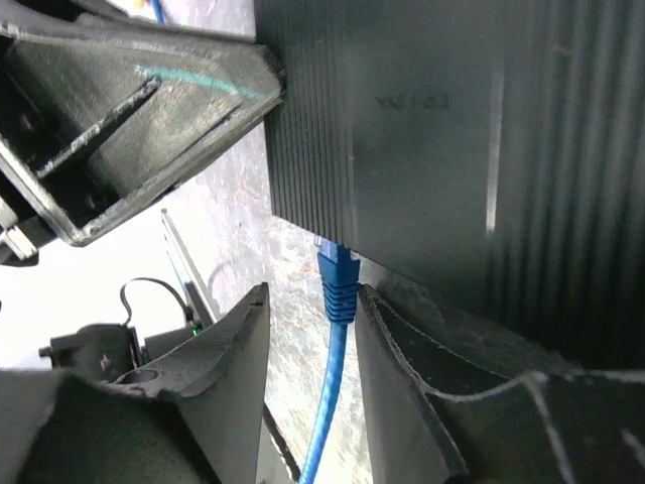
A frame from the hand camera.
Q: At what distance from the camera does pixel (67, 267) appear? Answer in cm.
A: 64.7 cm
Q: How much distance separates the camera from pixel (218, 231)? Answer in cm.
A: 35.0 cm
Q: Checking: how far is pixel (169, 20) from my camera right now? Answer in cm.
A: 36.7 cm
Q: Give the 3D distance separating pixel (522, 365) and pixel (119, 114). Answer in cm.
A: 12.6 cm
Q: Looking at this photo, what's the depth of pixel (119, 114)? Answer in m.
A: 0.126 m
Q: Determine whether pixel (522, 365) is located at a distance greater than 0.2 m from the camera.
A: no
